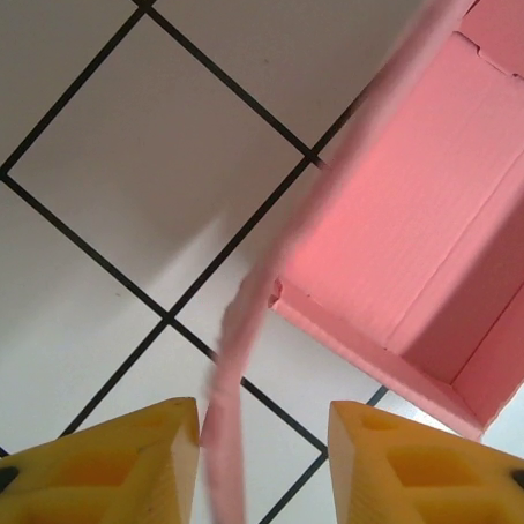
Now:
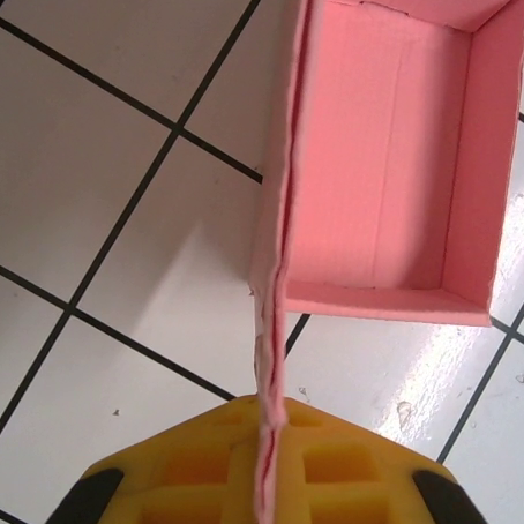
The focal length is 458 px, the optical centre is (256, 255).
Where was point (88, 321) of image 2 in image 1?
[184, 333]
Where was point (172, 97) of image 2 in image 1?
[312, 122]
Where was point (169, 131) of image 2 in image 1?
[302, 156]
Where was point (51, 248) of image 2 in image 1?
[162, 254]
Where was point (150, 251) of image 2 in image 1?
[259, 275]
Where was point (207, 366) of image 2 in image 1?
[292, 400]
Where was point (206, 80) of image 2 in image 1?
[349, 110]
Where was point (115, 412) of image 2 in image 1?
hidden
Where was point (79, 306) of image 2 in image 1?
[178, 316]
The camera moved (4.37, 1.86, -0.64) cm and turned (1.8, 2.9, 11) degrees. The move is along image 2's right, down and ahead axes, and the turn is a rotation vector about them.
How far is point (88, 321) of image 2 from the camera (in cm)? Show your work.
Match in image 1: (184, 333)
Lens distortion: small
Without the rotation = (184, 333) rotated by (-1.8, -2.9, -11) degrees = (178, 363)
Shift in x = 178 - 88 = 90 px
Pixels from centre = 178 - 256 = -78 px
Depth = (focal length * move right - pixels from centre * move ahead) / shift = (458 * 4.37 - (-78) * (-0.64)) / 90 = (2001.46 - 49.92) / 90 = 1951.54 / 90 = 21.7 cm
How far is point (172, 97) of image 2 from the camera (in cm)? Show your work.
Match in image 1: (312, 122)
Lens distortion: small
Without the rotation = (312, 122) rotated by (-1.8, -2.9, -11) degrees = (264, 132)
Shift in x = 264 - 172 = 92 px
Pixels from centre = 264 - 256 = 8 px
Depth = (focal length * move right - pixels from centre * move ahead) / shift = (458 * 4.37 - 8 * (-0.64)) / 92 = (2001.46 - (-5.12)) / 92 = 2006.58 / 92 = 21.8 cm
